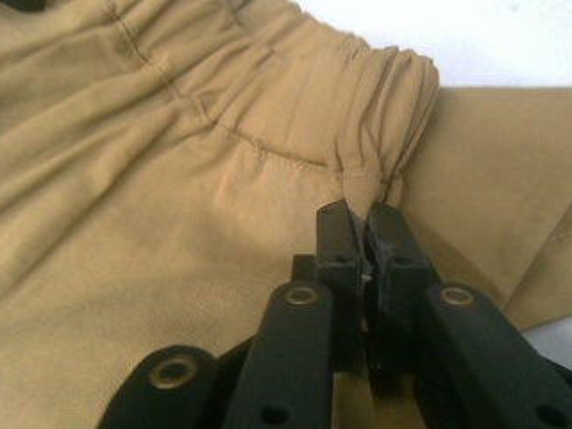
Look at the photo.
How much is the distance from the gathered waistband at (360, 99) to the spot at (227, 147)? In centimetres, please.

6.0

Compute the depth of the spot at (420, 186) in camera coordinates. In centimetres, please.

11.7

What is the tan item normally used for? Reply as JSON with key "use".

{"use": "worn as clothing"}

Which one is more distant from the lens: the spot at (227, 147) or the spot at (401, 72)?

spot at (227, 147)

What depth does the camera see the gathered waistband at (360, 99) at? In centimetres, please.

11.7

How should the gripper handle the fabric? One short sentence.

Pinch a fold firmly and lift slowly so the cloth doesn't slip or snag.

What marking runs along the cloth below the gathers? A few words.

A line of stitching

